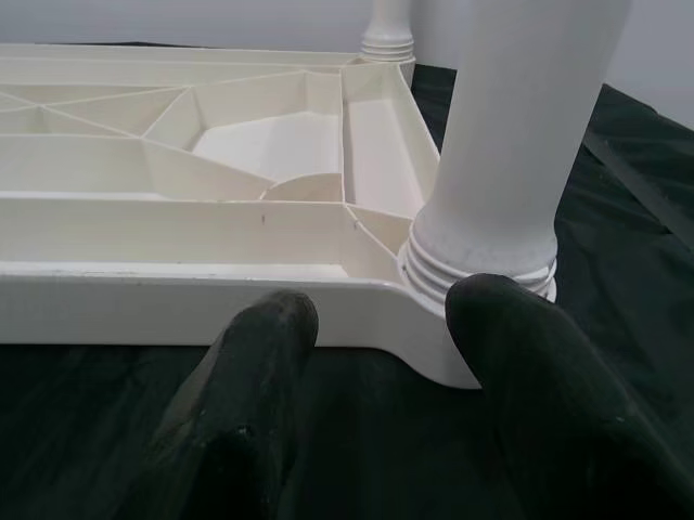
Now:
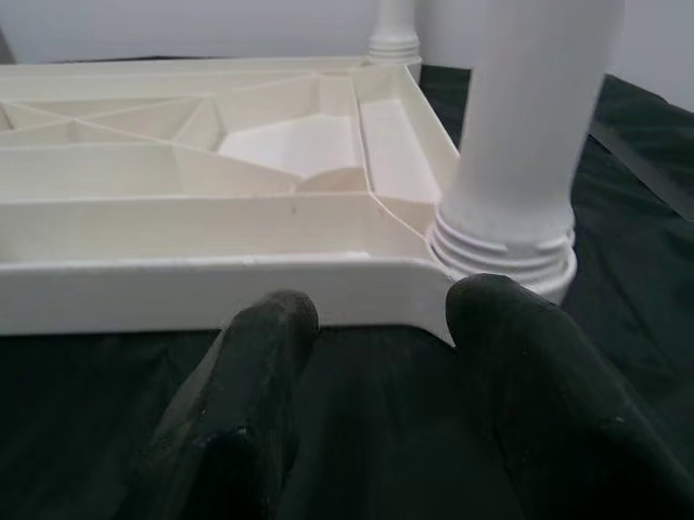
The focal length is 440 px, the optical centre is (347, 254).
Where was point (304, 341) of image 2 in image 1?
on the gripper
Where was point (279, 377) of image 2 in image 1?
on the gripper
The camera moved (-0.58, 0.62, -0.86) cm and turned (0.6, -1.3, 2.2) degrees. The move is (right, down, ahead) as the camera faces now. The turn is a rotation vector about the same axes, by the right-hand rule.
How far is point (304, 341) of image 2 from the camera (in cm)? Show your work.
In image 1: it moves with the camera, so can't triangulate
Depth ≈ 8.2 cm
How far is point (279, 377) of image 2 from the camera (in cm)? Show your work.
In image 1: it moves with the camera, so can't triangulate
Depth ≈ 6.5 cm
